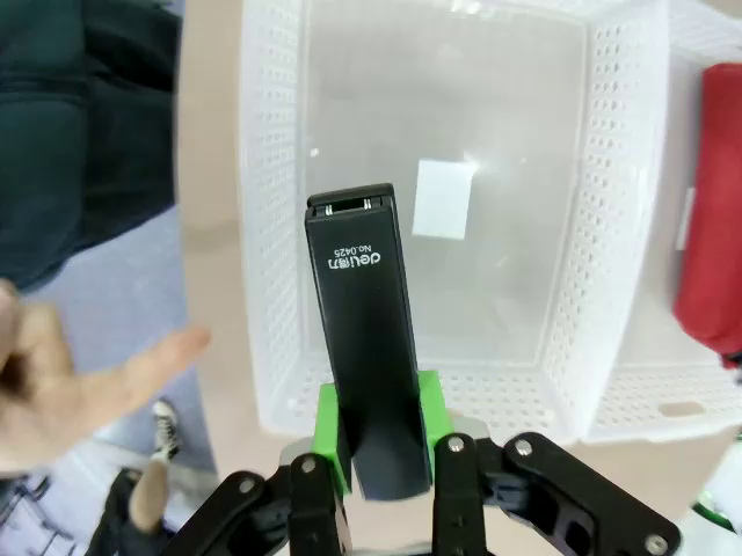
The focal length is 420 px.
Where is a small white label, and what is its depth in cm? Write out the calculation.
Location: (444, 182)
Edges: (440, 236), (447, 161)
Span in the image = √((447 - 440)² + (236 - 161)²) = 75 px
Real span ≈ 5.0 cm
Distance from the camera = focal length × real span / span in the image = 420 × 5.0 / 75 = 28.0 cm
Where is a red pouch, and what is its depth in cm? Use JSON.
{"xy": [710, 298], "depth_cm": 23.0}
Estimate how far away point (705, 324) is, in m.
0.23
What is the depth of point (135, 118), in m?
0.39
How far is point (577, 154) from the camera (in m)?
0.25
